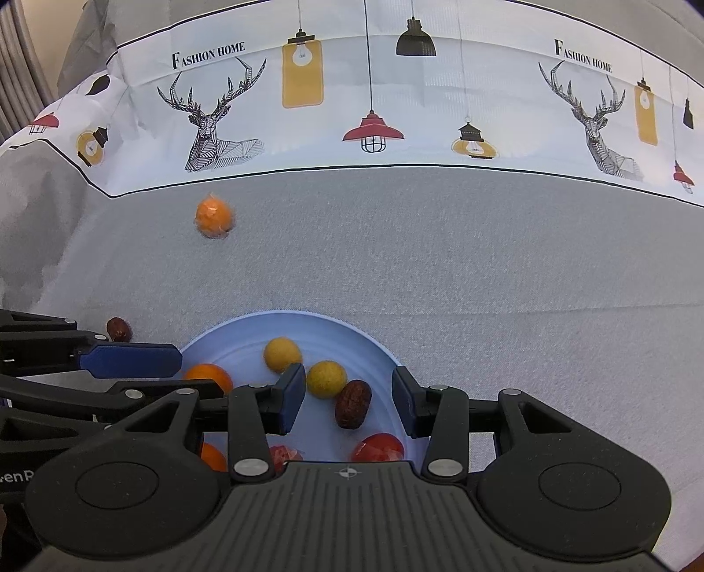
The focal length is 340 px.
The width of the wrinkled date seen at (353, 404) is 2.1 cm.
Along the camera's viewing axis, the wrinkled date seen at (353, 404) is 19.0 cm out.
